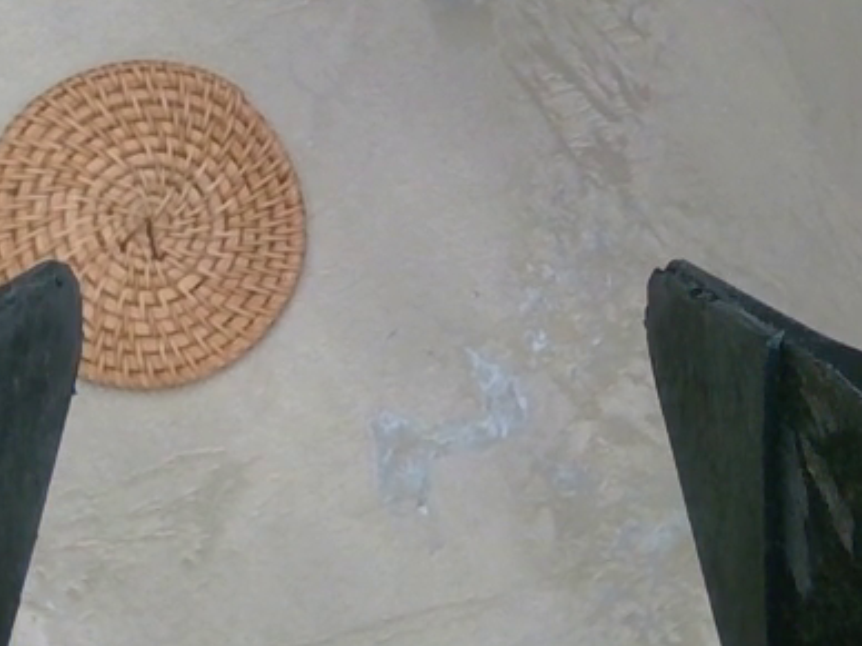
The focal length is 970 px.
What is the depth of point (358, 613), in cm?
30.8
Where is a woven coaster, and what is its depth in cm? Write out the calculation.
Location: (136, 187)
Opposite edges: (30, 102), (263, 334)
Span in the image = sqrt((263 - 30)**2 + (334 - 102)**2) = 329 px
Real span ~ 10.0 cm
Distance from the camera = focal length * real span / span in the image = 970 * 10.0 / 329 = 29.5 cm
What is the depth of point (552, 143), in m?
0.33
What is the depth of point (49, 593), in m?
0.28
